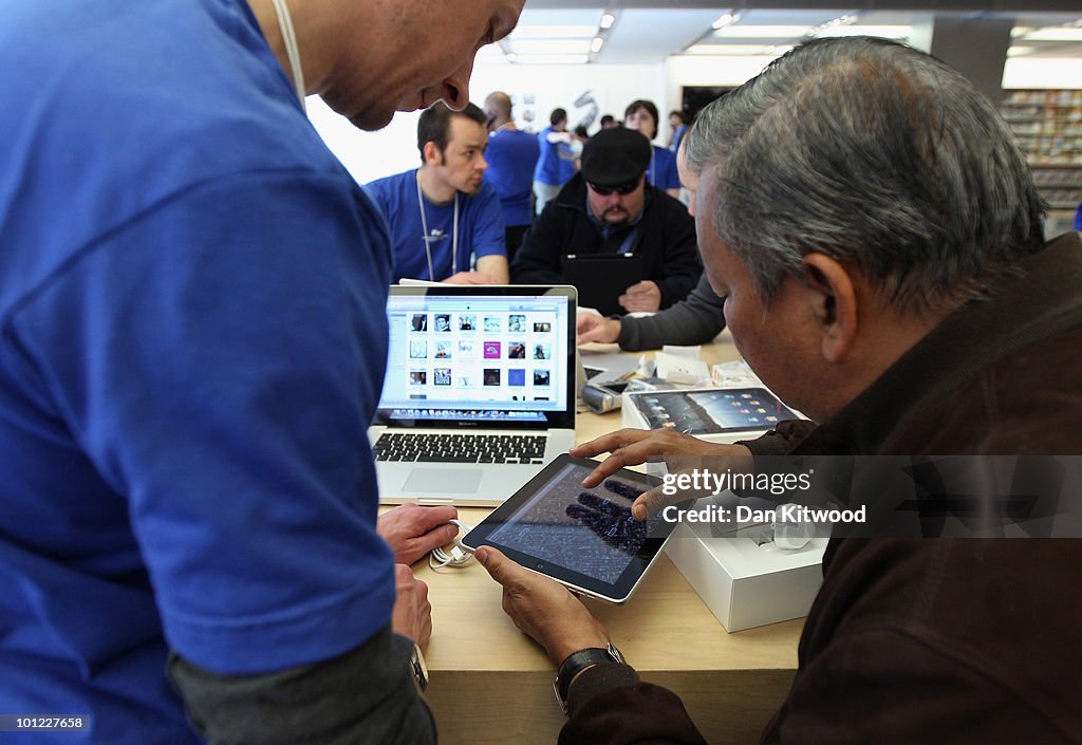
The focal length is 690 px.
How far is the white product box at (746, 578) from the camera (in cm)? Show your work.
Edges: (664, 551), (824, 551)
Real span ≈ 20.5 cm
Span in pixels = 824 - 664 = 160 px
Depth = focal length · real span / span in pixels = 690 · 20.5 / 160 = 88.4 cm
